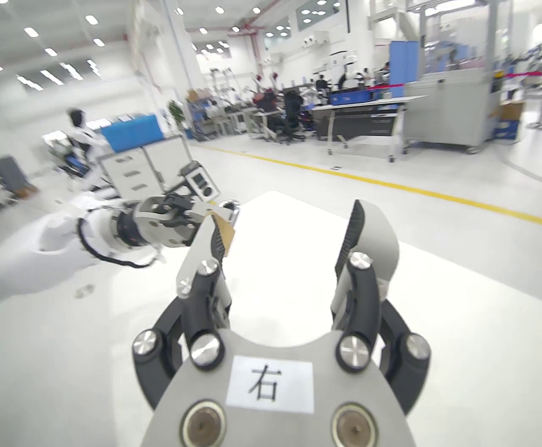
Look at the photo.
What's the camera's distance to the surface at column 487, row 203? (Unit: meters) A rough figure will do. Leave out the unit.
Answer:
1.5
At what distance from the camera does the surface at column 153, row 38 appear? (Unit: meters) A rough figure will do. Leave out the unit.
Answer:
4.5
Is the gap between the camera and the surface at column 447, row 49 smaller than 1 metre?
Answer:
No
What's the camera's distance to the surface at column 205, row 38? (Unit: meters) A rough figure will do. Leave out the unit.
Answer:
5.3
